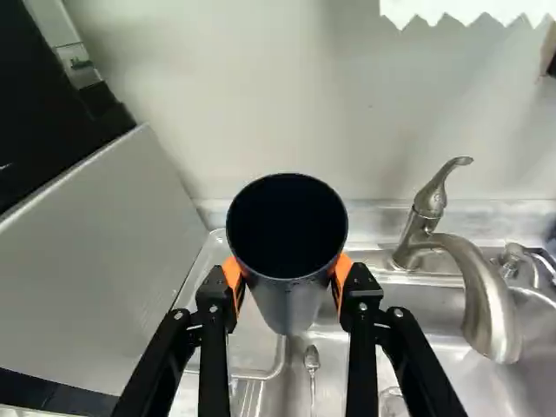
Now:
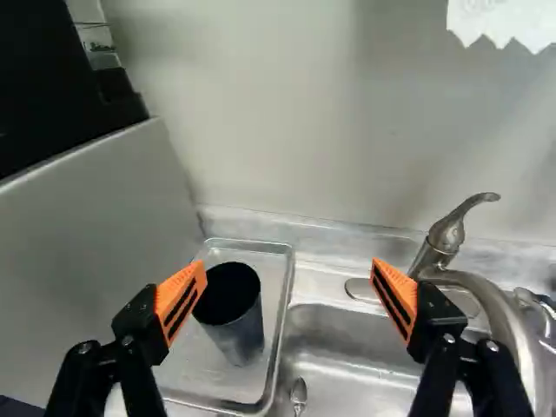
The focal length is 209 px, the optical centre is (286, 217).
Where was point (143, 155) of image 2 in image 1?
[136, 162]
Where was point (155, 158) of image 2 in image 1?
[148, 163]
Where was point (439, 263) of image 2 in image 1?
[425, 228]
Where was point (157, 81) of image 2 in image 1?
[138, 87]
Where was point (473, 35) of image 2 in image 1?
[407, 16]
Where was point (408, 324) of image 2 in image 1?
moved
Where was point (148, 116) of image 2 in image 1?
[136, 123]
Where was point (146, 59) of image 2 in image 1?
[123, 67]
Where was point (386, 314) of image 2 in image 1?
[383, 281]
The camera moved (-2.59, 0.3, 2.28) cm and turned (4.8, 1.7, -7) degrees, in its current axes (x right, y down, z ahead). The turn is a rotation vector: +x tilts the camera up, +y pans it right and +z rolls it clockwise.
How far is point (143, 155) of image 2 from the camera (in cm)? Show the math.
Match in image 1: (136, 162)
Lens distortion: small
Without the rotation = (136, 162) rotated by (-4.8, -1.7, 7) degrees = (137, 161)
Disparity in x = 137 - 143 = -6 px, too small to triangulate
Estimated depth ≈ 31.6 cm
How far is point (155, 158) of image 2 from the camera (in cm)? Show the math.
Match in image 1: (148, 163)
Lens distortion: small
Without the rotation = (148, 163) rotated by (-4.8, -1.7, 7) degrees = (149, 164)
Disparity in x = 149 - 155 = -6 px, too small to triangulate
Estimated depth ≈ 33.9 cm
